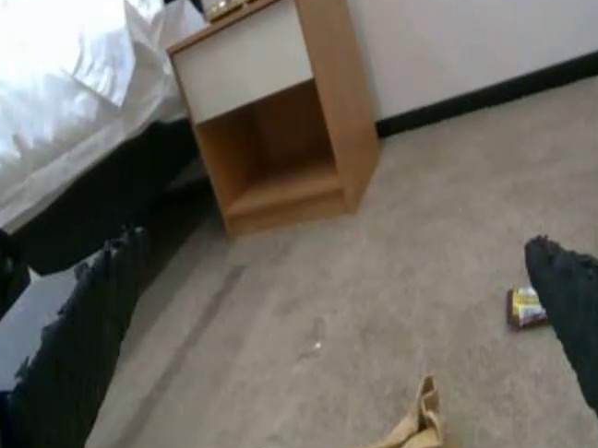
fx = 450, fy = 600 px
Is the spot at x=304, y=422 more remote from the camera than the spot at x=298, y=154? no
Tell me the distance between the camera and the spot at x=310, y=184. (in centimetres) Somewhere near 122.4 cm.
Tell me if the spot at x=592, y=64 is farther away than the spot at x=583, y=287. yes
which one closer to camera, the spot at x=53, y=412 or the spot at x=580, y=430? That's the spot at x=53, y=412.
How much distance lies between the spot at x=592, y=64 and the spot at x=304, y=422, point to point? (in centimetres) I'd say 106.0 cm.
If I drew a straight line from the spot at x=583, y=287 to the spot at x=53, y=412, how long would it be? (in centimetres) It's about 10.7 cm.
